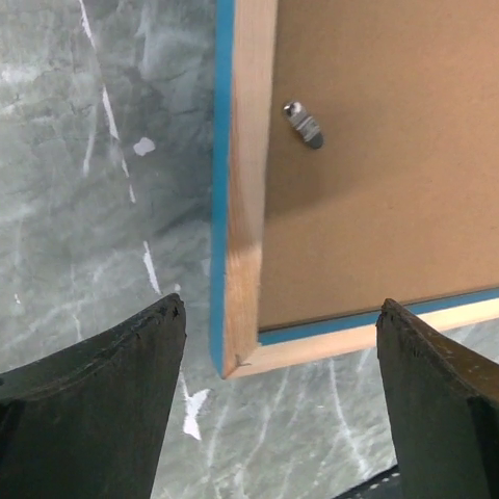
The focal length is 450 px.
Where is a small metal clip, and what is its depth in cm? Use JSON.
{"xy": [305, 124], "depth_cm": 17.8}
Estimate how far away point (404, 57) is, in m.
0.187
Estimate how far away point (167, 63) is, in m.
0.156
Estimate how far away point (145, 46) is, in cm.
15.1
